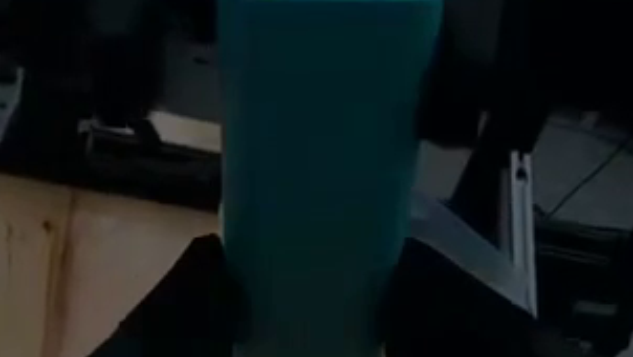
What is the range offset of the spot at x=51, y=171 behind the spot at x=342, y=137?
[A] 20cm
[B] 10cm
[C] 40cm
[C]
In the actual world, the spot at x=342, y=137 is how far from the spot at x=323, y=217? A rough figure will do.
1cm.
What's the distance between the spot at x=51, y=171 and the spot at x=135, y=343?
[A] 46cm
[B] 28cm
[A]
